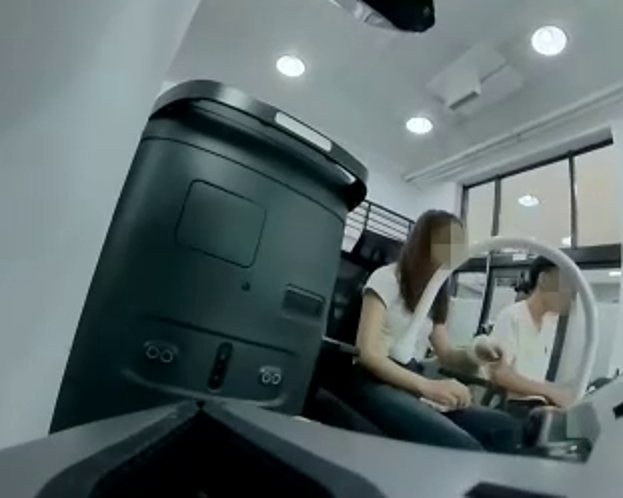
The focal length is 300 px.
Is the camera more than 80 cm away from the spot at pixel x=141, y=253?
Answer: No
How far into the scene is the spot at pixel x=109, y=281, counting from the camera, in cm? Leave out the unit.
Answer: 43.3
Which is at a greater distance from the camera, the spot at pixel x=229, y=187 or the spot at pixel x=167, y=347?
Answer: spot at pixel x=229, y=187
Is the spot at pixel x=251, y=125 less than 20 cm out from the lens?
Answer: No
